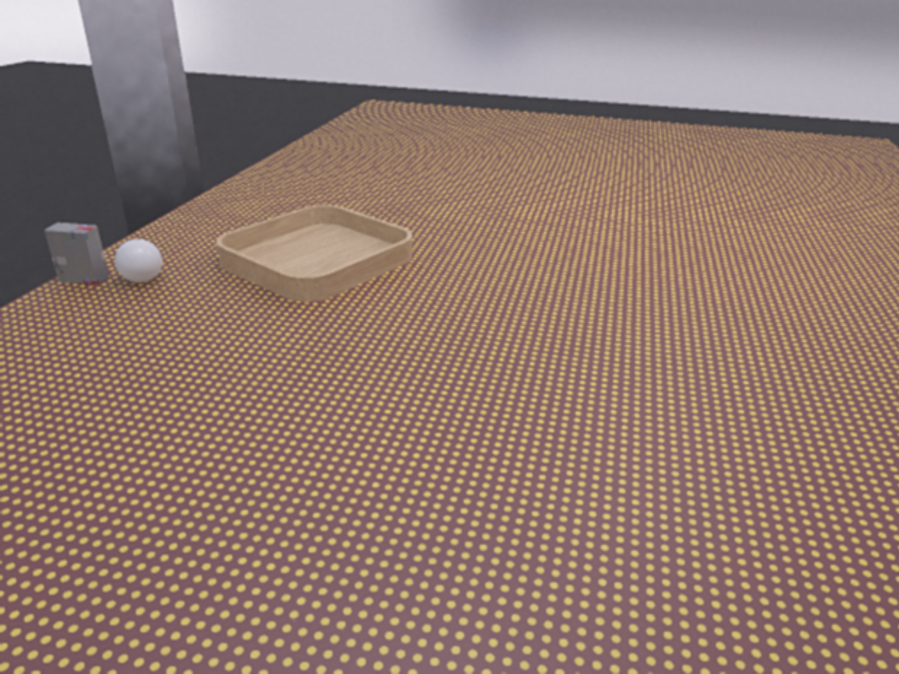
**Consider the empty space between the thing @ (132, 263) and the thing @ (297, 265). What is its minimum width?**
5 cm.

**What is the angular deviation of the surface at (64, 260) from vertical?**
0 degrees.

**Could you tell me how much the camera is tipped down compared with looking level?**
30 degrees.

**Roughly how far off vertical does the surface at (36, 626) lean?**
90 degrees.

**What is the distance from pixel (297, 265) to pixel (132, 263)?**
15 cm.

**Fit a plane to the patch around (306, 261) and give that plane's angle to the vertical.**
90 degrees.

